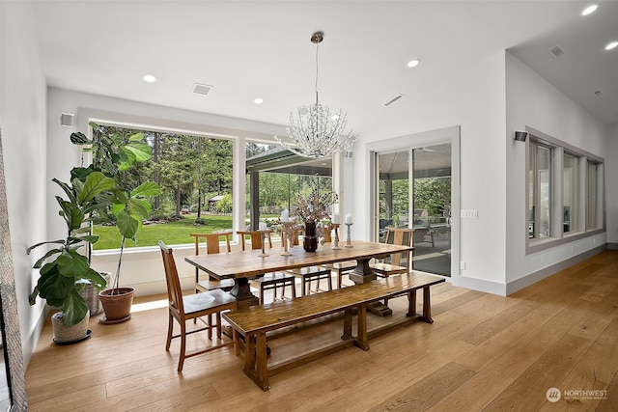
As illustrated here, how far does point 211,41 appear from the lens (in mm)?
3348

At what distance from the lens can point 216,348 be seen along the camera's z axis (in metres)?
2.61

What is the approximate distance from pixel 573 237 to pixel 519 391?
559 centimetres

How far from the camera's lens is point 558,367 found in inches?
94.9

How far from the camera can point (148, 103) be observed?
439 cm

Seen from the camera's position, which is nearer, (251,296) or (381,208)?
(251,296)

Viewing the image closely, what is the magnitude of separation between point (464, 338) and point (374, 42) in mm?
3363

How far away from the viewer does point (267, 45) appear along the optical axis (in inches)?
139

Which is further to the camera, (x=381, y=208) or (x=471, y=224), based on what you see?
(x=381, y=208)

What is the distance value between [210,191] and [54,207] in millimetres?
1977

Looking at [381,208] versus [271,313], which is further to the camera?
[381,208]

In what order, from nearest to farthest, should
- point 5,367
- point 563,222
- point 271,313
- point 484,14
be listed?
point 5,367 < point 271,313 < point 484,14 < point 563,222

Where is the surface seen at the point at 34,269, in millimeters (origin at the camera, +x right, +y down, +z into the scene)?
(-2613, 606, 2934)

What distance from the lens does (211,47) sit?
345 cm

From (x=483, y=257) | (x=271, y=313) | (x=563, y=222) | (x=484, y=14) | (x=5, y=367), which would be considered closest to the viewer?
(x=5, y=367)

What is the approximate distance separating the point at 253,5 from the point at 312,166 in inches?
156

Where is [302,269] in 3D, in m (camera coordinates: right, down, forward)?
(-0.08, 0.82, 3.98)

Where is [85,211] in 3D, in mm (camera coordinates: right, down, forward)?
(-2008, 52, 2770)

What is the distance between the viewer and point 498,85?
418 cm

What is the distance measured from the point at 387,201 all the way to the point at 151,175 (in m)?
4.22

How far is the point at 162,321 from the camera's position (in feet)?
11.2

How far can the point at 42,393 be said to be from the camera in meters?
2.12

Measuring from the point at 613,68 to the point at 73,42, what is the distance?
747cm
